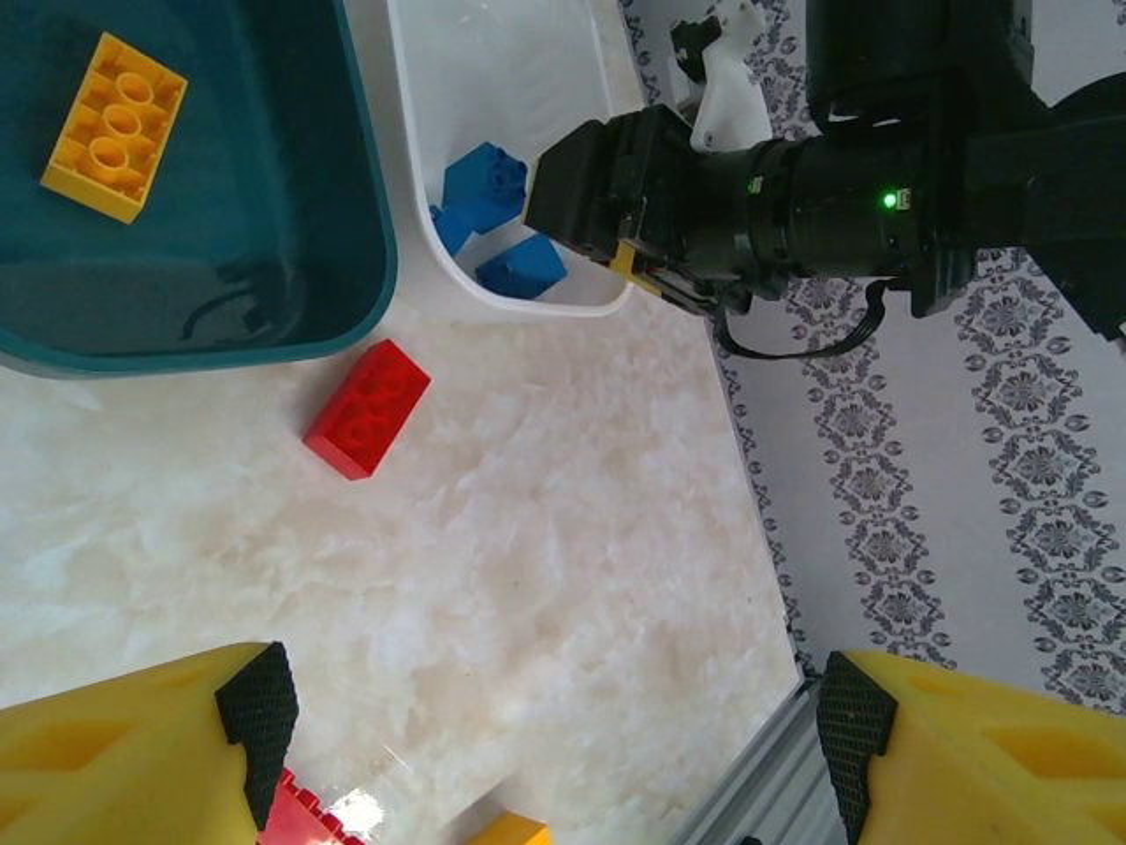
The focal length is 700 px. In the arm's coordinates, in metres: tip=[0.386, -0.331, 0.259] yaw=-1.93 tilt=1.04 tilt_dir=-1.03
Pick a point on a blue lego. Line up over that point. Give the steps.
Blue lego: pixel (486, 192)
Spot straight below the gripper: (84, 644)
Offset right in the picture ≈ 0.142 m
Offset up in the picture ≈ 0.239 m
Picture right, in the arm's axes = (cos(yaw), sin(yaw)) = (cos(-1.93), sin(-1.93)) = (-0.352, -0.936)
Picture up, in the arm's axes = (-sin(yaw), cos(yaw)) = (0.936, -0.352)
Move = offset right * picture right + offset up * picture up = 0.142 * (-0.352, -0.936) + 0.239 * (0.936, -0.352) = (0.174, -0.217) m
Target = tip + move = (0.386, -0.331) + (0.174, -0.217) = (0.560, -0.548) m
Distance to move = sqrt(0.174^2 + (-0.217)^2) = 0.278 m
Lined up already (within 0.02 m)? 0.278 >= 0.02, so no
